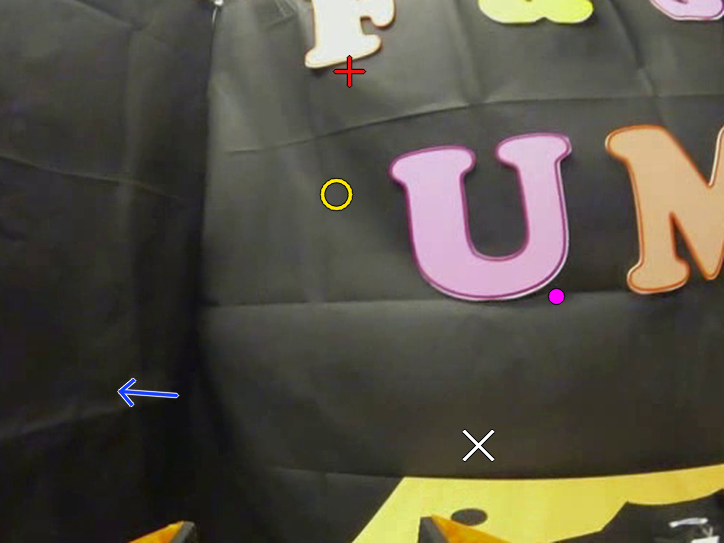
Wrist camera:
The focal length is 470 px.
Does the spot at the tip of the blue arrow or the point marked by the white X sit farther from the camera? the point marked by the white X
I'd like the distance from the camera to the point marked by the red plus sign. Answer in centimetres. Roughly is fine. 85 centimeters
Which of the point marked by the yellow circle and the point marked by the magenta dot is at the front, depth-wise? the point marked by the magenta dot
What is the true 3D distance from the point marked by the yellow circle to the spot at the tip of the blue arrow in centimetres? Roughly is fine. 53 centimeters
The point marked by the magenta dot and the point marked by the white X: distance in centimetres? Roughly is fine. 30 centimeters
